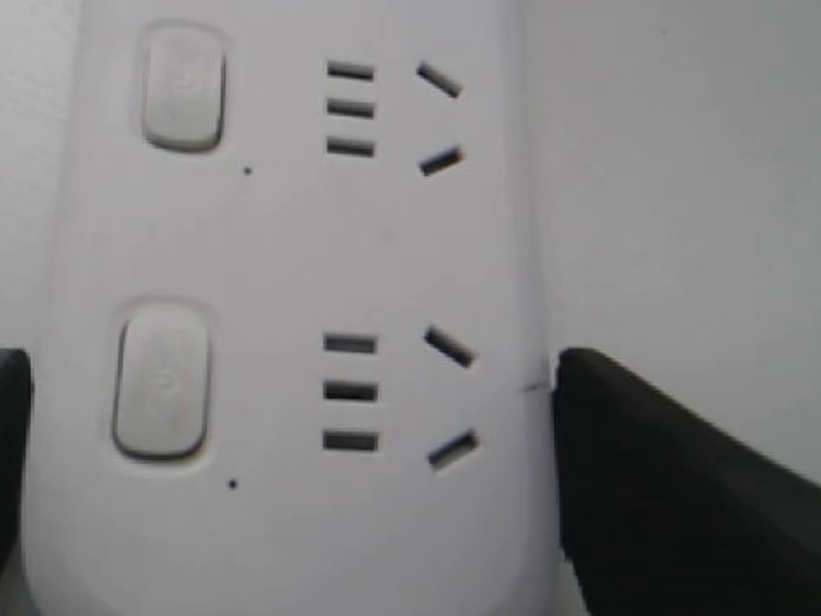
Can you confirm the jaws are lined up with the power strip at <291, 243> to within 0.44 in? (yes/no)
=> no
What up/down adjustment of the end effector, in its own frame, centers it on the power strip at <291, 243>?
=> up 1.1 in
